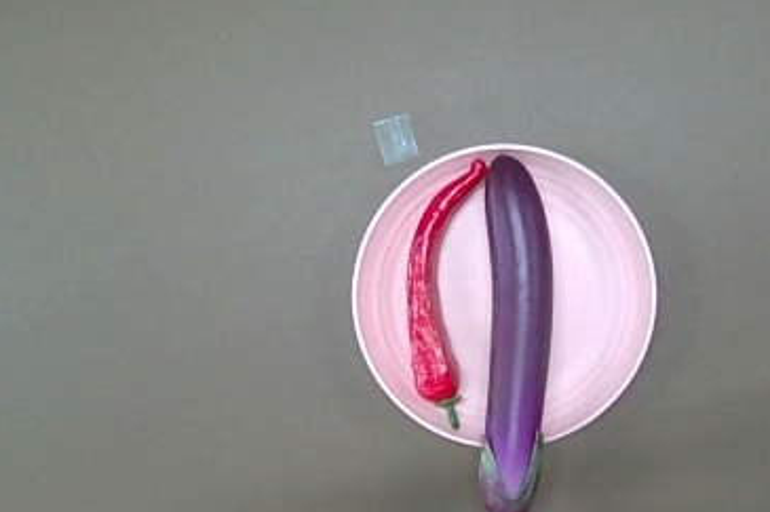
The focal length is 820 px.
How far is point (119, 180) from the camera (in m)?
0.561
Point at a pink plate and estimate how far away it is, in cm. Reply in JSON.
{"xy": [604, 262], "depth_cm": 54.3}
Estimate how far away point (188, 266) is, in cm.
56.4
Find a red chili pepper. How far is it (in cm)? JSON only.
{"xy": [435, 367], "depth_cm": 53.4}
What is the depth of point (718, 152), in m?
0.541
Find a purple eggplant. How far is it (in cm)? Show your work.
Position in the image: (515, 211)
Endpoints: (492, 354), (549, 356)
Size in the image = sqrt((549 - 492)^2 + (356 - 354)^2) = 57 px
Actual size ≈ 3.6 cm
Distance = focal length * actual size / size in the image = 820 * 3.6 / 57 = 51.8 cm
